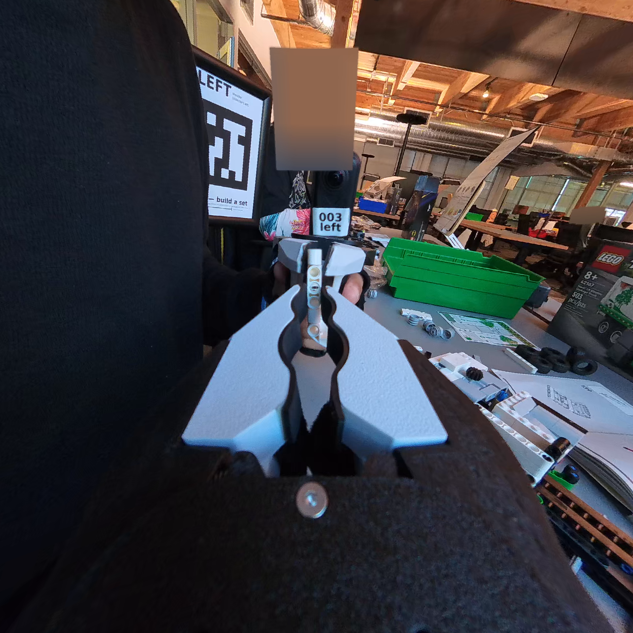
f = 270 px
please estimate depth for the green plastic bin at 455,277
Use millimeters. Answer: 548 millimeters
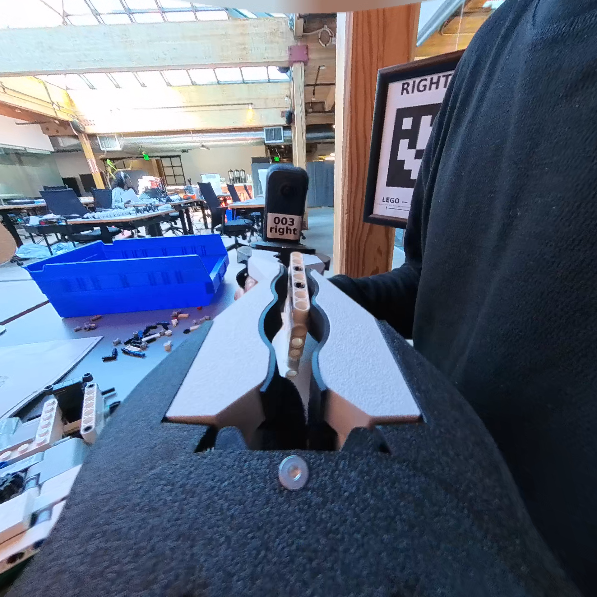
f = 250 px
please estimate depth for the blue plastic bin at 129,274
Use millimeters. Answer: 431 millimeters
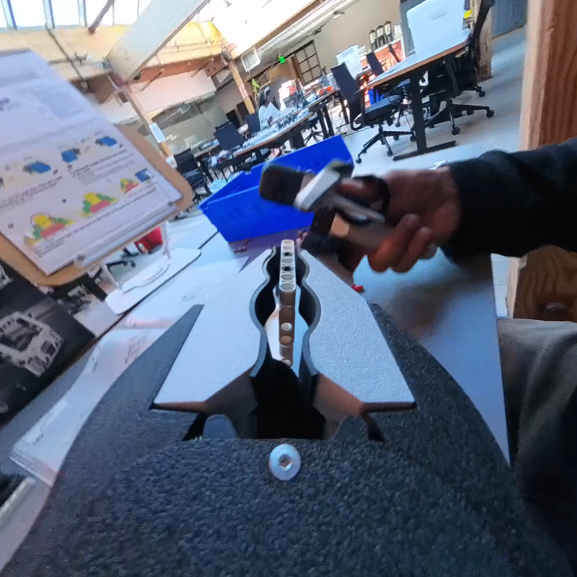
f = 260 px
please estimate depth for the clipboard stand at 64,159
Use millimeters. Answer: 492 millimeters
